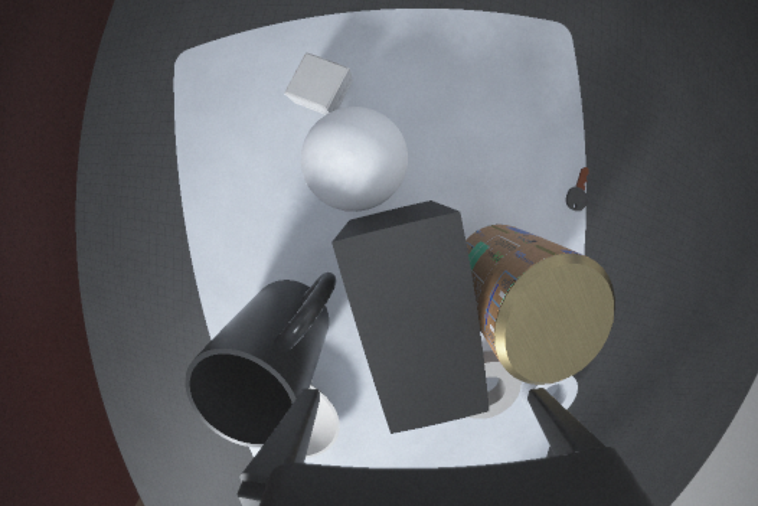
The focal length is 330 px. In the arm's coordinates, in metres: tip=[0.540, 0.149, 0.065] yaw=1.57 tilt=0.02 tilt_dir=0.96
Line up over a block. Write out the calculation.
Block: at (415, 313)
Spot straight below the gripper: (415, 337)
Offset right in the image ≈ 0.000 m
Offset up in the image ≈ 0.014 m
Image right, in the arm's axes = (cos(yaw), sin(yaw)) = (cos(1.57), sin(1.57)) = (0.001, 1.000)
Image up, in the arm's axes = (-sin(yaw), cos(yaw)) = (-1.000, 0.001)
Move = offset right * image right + offset up * image up = 0.000 * (0.001, 1.000) + 0.014 * (-1.000, 0.001) = (-0.014, 0.000) m
New position = tip + move = (0.540, 0.149) + (-0.014, 0.000) = (0.526, 0.149) m
Length of the move = sqrt((-0.014)^2 + 0.000^2) = 0.014 m
Already lined up (within 0.02 m)? 0.014 < 0.02, so yes
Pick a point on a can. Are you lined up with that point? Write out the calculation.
Can: at (539, 303)
Spot straight below the gripper: (415, 337)
Offset right in the image ≈ 0.057 m
Offset up in the image ≈ 0.026 m
Image right, in the arm's axes = (cos(yaw), sin(yaw)) = (cos(1.57), sin(1.57)) = (0.001, 1.000)
Image up, in the arm's axes = (-sin(yaw), cos(yaw)) = (-1.000, 0.001)
Move = offset right * image right + offset up * image up = 0.057 * (0.001, 1.000) + 0.026 * (-1.000, 0.001) = (-0.026, 0.057) m
New position = tip + move = (0.540, 0.149) + (-0.026, 0.057) = (0.514, 0.206) m
Length of the move = sqrt((-0.026)^2 + 0.057^2) = 0.063 m
Lined up (within 0.02 m)? 0.063 >= 0.02, so no
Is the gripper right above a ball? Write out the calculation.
Ball: at (353, 159)
Spot straight below the gripper: (415, 337)
Offset right in the image ≈ -0.033 m
Offset up in the image ≈ 0.089 m
Image right, in the arm's axes = (cos(yaw), sin(yaw)) = (cos(1.57), sin(1.57)) = (0.001, 1.000)
Image up, in the arm's axes = (-sin(yaw), cos(yaw)) = (-1.000, 0.001)
Move = offset right * image right + offset up * image up = -0.033 * (0.001, 1.000) + 0.089 * (-1.000, 0.001) = (-0.089, -0.033) m
New position = tip + move = (0.540, 0.149) + (-0.089, -0.033) = (0.451, 0.116) m
Length of the move = sqrt((-0.089)^2 + (-0.033)^2) = 0.095 m
Lined up (within 0.02 m)? 0.095 >= 0.02, so no
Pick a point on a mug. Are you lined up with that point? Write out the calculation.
Mug: at (244, 384)
Spot straight below the gripper: (415, 337)
Offset right in the image ≈ -0.111 m
Offset up in the image ≈ -0.054 m
Image right, in the arm's axes = (cos(yaw), sin(yaw)) = (cos(1.57), sin(1.57)) = (0.001, 1.000)
Image up, in the arm's axes = (-sin(yaw), cos(yaw)) = (-1.000, 0.001)
Move = offset right * image right + offset up * image up = -0.111 * (0.001, 1.000) + (-0.054) * (-1.000, 0.001) = (0.054, -0.111) m
New position = tip + move = (0.540, 0.149) + (0.054, -0.111) = (0.594, 0.038) m
Length of the move = sqrt(0.054^2 + (-0.111)^2) = 0.123 m
Lined up (within 0.02 m)? 0.123 >= 0.02, so no
